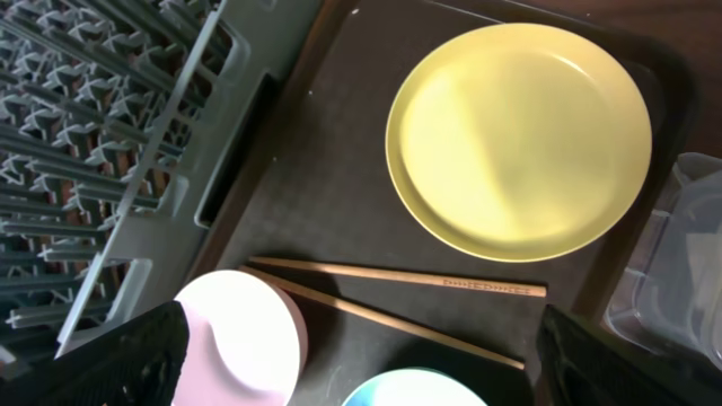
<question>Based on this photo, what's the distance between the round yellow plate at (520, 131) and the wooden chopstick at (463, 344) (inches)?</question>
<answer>~6.8 in</answer>
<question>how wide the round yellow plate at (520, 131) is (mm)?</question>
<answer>~188 mm</answer>
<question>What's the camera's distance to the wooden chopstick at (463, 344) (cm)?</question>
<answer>~27.5 cm</answer>
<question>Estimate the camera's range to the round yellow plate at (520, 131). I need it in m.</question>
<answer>~0.290 m</answer>
